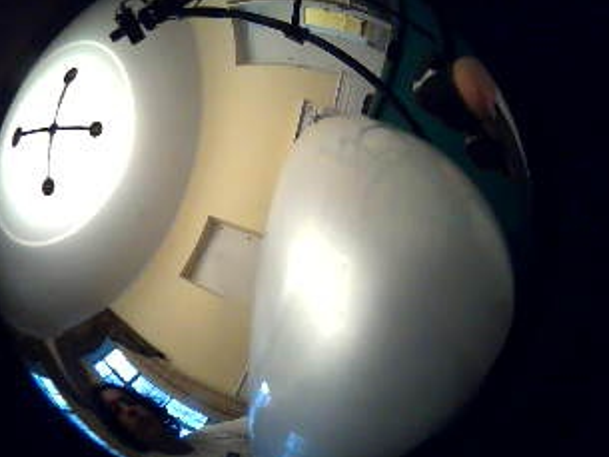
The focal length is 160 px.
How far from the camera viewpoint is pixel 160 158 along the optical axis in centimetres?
214.7

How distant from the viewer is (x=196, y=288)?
7.638ft

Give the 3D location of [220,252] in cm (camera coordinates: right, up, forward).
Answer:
(-179.7, -54.9, 300.7)

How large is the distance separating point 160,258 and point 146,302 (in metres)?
1.028

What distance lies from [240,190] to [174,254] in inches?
80.87

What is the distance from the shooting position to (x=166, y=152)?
2231mm

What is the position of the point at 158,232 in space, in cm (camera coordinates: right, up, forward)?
(-323.4, -13.6, 246.8)

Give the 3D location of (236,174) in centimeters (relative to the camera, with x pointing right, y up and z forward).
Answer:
(-140.8, 116.6, 294.1)

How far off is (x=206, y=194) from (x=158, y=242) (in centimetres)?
164.7

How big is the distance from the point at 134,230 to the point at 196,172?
6.482 ft

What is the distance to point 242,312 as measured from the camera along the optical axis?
93.36 inches

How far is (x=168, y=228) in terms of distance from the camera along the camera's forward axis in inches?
106.53

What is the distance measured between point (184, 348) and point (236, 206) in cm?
293.3

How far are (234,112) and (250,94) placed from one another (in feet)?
1.831

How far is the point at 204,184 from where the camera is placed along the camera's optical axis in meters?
2.954

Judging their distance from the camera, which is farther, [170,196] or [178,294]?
[170,196]

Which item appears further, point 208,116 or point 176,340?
point 208,116

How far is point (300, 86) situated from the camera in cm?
252.4

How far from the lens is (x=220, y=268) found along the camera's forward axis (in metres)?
2.839

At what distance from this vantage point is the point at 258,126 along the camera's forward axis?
274.2 cm
